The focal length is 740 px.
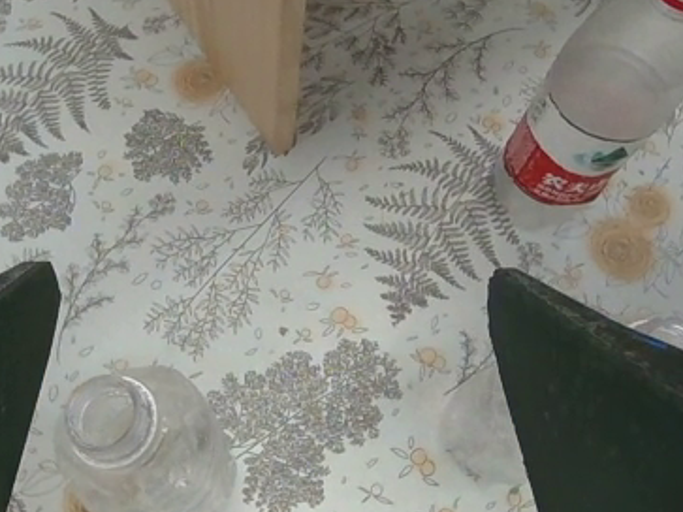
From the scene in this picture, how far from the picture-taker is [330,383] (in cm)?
46.1

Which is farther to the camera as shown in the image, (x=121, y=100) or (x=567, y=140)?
(x=121, y=100)

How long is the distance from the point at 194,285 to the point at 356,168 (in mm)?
138

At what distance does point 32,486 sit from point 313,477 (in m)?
0.162

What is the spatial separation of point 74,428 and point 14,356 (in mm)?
125

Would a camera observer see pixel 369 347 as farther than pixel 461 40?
No

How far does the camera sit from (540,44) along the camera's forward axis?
0.568 meters

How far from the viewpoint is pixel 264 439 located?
44.5 cm

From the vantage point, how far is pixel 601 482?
0.109 m

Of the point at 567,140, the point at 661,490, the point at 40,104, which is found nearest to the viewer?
the point at 661,490

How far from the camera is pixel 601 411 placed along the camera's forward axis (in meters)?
0.106

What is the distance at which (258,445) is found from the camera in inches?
17.46

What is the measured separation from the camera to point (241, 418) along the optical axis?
1.469ft

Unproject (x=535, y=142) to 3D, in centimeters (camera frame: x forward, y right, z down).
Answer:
(42.9, 11.0, -6.6)

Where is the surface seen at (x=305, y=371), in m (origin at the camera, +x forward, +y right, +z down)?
(0.462, -0.023, 0.070)

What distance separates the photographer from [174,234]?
484mm

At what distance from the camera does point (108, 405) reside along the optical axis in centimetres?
24.5

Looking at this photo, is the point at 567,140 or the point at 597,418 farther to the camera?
the point at 567,140

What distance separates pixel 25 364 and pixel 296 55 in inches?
12.29

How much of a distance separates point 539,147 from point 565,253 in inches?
4.15

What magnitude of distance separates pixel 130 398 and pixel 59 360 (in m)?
0.224

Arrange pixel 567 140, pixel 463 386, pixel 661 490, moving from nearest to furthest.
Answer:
pixel 661 490 < pixel 567 140 < pixel 463 386

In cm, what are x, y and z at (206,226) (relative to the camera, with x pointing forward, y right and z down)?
(48.8, -9.1, -2.0)
